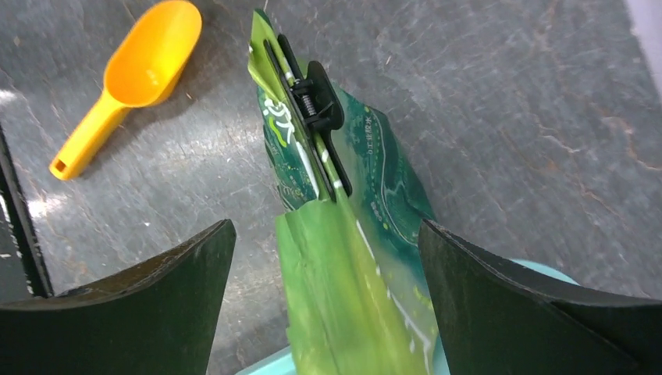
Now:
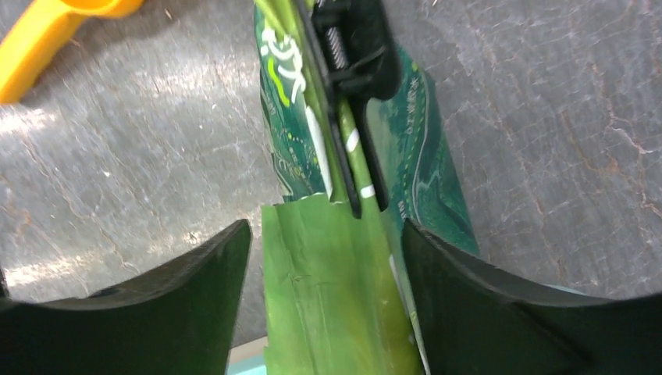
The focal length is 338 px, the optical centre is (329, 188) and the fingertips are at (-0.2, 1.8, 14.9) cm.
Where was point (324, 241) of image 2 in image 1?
[319, 232]
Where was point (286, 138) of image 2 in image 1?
[286, 169]
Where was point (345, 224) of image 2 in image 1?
[331, 214]
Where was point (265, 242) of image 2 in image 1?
[278, 244]
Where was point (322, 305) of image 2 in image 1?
[323, 281]
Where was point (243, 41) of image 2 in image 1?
[247, 107]
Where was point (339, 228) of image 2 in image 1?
[328, 218]
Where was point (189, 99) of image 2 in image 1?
[208, 157]
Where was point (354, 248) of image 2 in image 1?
[339, 229]
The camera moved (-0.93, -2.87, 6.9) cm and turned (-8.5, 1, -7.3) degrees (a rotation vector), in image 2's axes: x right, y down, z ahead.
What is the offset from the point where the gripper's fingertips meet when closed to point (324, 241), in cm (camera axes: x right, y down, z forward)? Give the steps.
Match in image 1: (319, 232)
Lens distortion: small
With the camera's turn undone = (319, 232) rotated by (8.5, -1, 7.3) degrees = (311, 180)
Disparity in y = 180 - 241 = -61 px
Pixels from centre = 180 - 188 = -8 px
Depth = (focal length * move down - pixels from centre * move ahead) / disparity = (338 * (-2.87) - (-8) * 6.9) / (-61) = (-970.06 - (-55.2)) / (-61) = -914.86 / (-61) = 15.0 cm
Right of the camera = (x - centre x) * depth / focal length = (324 - 329) * 15.0 / 338 = -0.2 cm
Down from the camera = (y - centre y) * depth / focal length = (241 - 188) * 15.0 / 338 = 2.4 cm
From the fingertips = (right, down, depth) - fingertips = (-0.2, 2.4, 15.0) - (-0.2, 1.8, 14.9) = (0.0, 0.6, 0.1) cm
If I closed now, would that point be between the fingertips? yes
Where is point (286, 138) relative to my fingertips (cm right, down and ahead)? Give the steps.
Match in image 1: (286, 169)
Lens distortion: small
With the camera's turn undone = (286, 169) rotated by (8.5, -1, 7.3) degrees = (285, 112)
Disparity in y = 112 - 138 = -26 px
Pixels from centre = 112 - 188 = -76 px
Depth = (focal length * move down - pixels from centre * move ahead) / disparity = (338 * (-2.87) - (-76) * 6.9) / (-26) = (-970.06 - (-524.4)) / (-26) = -445.66 / (-26) = 17.1 cm
Right of the camera = (x - centre x) * depth / focal length = (286 - 329) * 17.1 / 338 = -2.2 cm
Down from the camera = (y - centre y) * depth / focal length = (138 - 188) * 17.1 / 338 = -2.5 cm
From the fingertips = (right, down, depth) - fingertips = (-2.2, -2.5, 17.1) - (-0.2, 1.8, 14.9) = (-2.0, -4.3, 2.2) cm
If I closed now, would that point be between the fingertips? no
